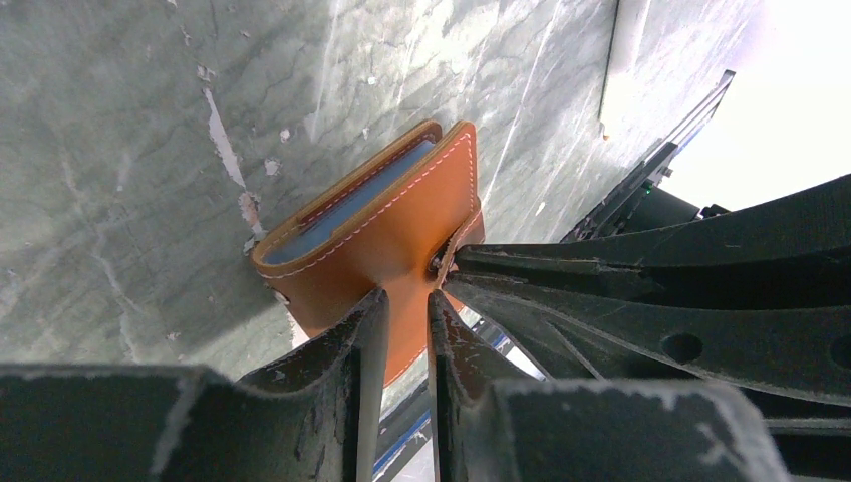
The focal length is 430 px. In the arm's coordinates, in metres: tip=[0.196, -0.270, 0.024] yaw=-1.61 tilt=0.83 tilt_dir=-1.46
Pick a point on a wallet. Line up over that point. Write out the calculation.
Wallet: pixel (379, 233)
Spot straight below the gripper: (396, 287)
Error right in the picture ≈ -0.005 m
Error up in the picture ≈ 0.029 m
Picture right, in the arm's axes = (cos(yaw), sin(yaw)) = (cos(-1.61), sin(-1.61)) = (-0.039, -0.999)
Picture up, in the arm's axes = (-sin(yaw), cos(yaw)) = (0.999, -0.039)
Move = error right × picture right + error up × picture up = -0.005 × (-0.039, -0.999) + 0.029 × (0.999, -0.039) = (0.029, 0.004) m
Target = tip + move = (0.196, -0.270) + (0.029, 0.004) = (0.225, -0.266) m
Distance to move = √(0.029² + 0.004²) = 0.029 m
Lined up before the move (within 0.02 m)? 0.029 ≥ 0.02, so no
